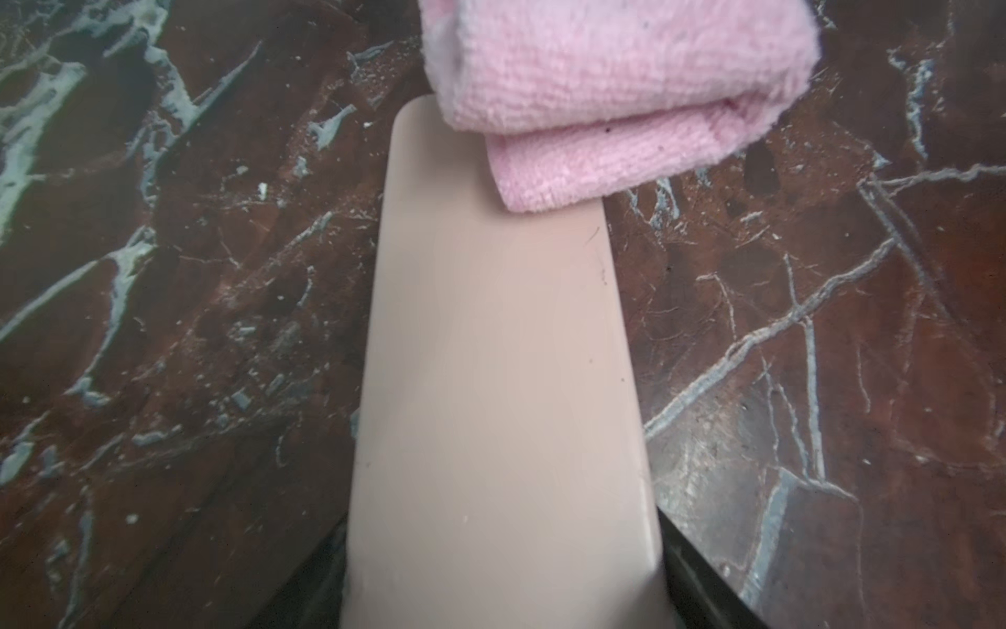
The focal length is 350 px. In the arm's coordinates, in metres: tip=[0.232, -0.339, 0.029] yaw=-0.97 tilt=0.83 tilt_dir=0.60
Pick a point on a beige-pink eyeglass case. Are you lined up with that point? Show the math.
Beige-pink eyeglass case: pixel (504, 516)
Spot straight below the gripper: (502, 511)
Gap right in the image: about 0.001 m
Gap up in the image: about 0.003 m
Image right, in the arm's axes = (cos(yaw), sin(yaw)) = (cos(-0.97), sin(-0.97)) = (0.565, -0.825)
Image up, in the arm's axes = (-sin(yaw), cos(yaw)) = (0.825, 0.565)
Move = gap right * image right + gap up * image up = 0.001 * (0.565, -0.825) + 0.003 * (0.825, 0.565) = (0.003, 0.001) m
Target = tip + move = (0.232, -0.339) + (0.003, 0.001) = (0.235, -0.338) m
Length of the move = sqrt(0.003^2 + 0.001^2) = 0.003 m
Lined up (within 0.02 m)? 0.003 < 0.02, so yes
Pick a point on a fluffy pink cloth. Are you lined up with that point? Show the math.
Fluffy pink cloth: pixel (609, 95)
Spot straight below the gripper: (502, 511)
Gap right in the image: about 0.023 m
Gap up in the image: about 0.081 m
Image right, in the arm's axes = (cos(yaw), sin(yaw)) = (cos(-0.97), sin(-0.97)) = (0.565, -0.825)
Image up, in the arm's axes = (-sin(yaw), cos(yaw)) = (0.825, 0.565)
Move = gap right * image right + gap up * image up = 0.023 * (0.565, -0.825) + 0.081 * (0.825, 0.565) = (0.080, 0.027) m
Target = tip + move = (0.232, -0.339) + (0.080, 0.027) = (0.312, -0.312) m
Length of the move = sqrt(0.080^2 + 0.027^2) = 0.084 m
Lined up (within 0.02 m)? 0.084 >= 0.02, so no
